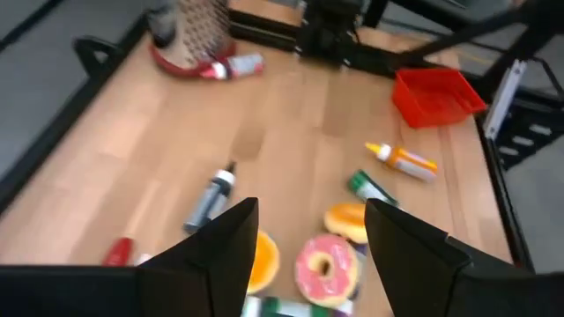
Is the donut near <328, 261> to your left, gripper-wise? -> No.
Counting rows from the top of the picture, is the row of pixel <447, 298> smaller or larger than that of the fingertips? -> Larger.
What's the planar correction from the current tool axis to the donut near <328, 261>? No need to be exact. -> 4 cm to the right, 18 cm down.
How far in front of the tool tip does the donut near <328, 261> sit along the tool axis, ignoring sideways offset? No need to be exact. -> 19 cm.
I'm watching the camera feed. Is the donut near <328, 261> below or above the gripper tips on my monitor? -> Below.
